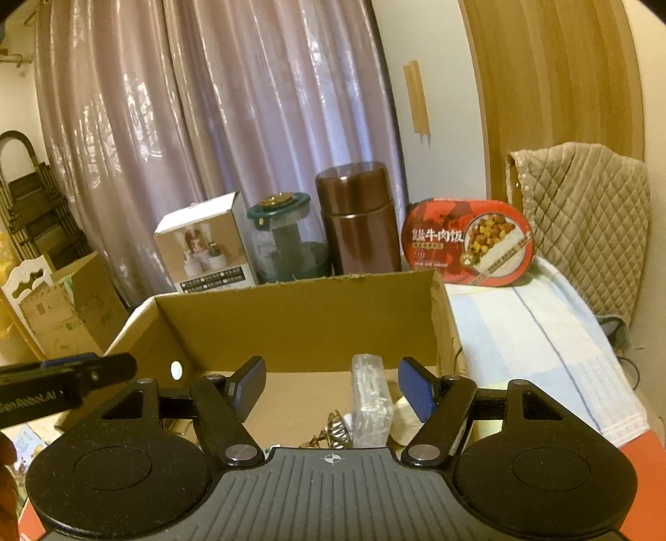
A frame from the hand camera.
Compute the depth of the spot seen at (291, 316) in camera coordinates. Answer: approx. 0.324 metres
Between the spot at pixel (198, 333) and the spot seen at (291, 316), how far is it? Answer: approx. 0.133 metres
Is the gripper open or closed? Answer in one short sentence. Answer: The gripper is open, with a gap between its two fingers.
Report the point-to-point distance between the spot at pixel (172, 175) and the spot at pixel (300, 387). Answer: approx. 1.329 metres
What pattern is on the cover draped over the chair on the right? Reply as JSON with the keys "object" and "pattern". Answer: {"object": "chair cover", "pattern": "quilted diamonds"}
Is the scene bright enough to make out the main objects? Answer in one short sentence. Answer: Yes, the scene is lit well enough to see the main objects clearly.
